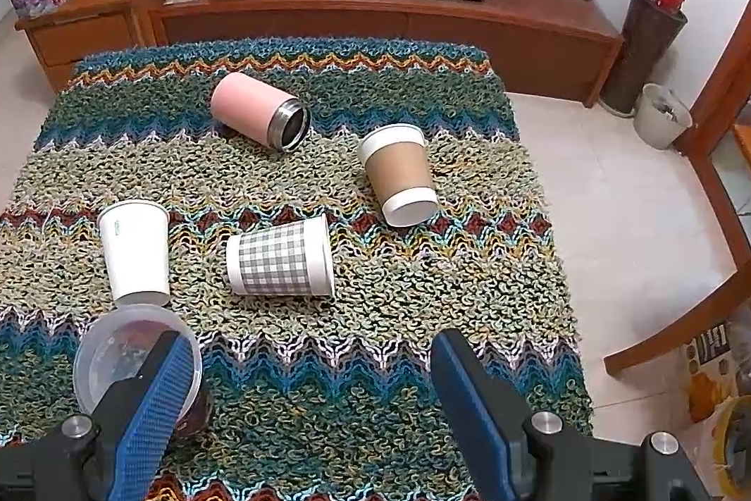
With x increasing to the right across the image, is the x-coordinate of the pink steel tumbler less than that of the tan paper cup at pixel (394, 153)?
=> yes
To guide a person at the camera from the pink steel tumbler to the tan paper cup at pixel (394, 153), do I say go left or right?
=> right
